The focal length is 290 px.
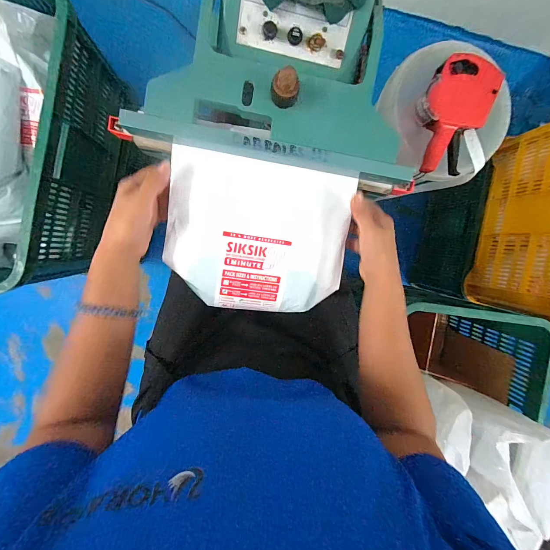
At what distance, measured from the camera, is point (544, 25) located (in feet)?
3.188

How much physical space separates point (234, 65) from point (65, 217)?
0.443 meters

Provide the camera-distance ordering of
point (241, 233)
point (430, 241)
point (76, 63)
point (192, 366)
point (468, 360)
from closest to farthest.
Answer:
point (241, 233), point (192, 366), point (76, 63), point (468, 360), point (430, 241)

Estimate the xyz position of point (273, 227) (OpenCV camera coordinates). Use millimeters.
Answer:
(-2, -68, 394)

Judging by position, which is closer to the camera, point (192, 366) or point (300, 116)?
point (300, 116)

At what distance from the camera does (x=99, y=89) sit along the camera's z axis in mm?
575

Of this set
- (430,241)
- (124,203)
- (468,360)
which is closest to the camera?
(124,203)

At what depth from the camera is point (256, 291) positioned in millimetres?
411

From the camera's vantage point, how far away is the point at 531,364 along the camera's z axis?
62.4 cm

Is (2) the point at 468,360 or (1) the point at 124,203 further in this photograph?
(2) the point at 468,360

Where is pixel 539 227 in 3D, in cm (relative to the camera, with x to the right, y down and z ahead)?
(63.8, -11.5, 67.7)

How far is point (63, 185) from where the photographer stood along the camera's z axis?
0.530 meters

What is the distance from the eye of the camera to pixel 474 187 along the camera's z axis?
873mm

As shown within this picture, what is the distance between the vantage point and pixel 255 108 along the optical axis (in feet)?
1.083

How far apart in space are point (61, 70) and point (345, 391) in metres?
0.667

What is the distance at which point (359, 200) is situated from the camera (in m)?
0.358

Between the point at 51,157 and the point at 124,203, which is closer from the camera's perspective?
the point at 124,203

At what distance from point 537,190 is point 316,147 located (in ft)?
2.257

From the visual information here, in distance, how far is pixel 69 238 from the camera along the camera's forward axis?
1.895 ft

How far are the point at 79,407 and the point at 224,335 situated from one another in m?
0.188

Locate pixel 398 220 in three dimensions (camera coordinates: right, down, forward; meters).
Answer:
(0.481, -0.217, 1.099)

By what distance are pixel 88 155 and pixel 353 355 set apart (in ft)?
2.105

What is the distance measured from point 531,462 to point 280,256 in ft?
2.131
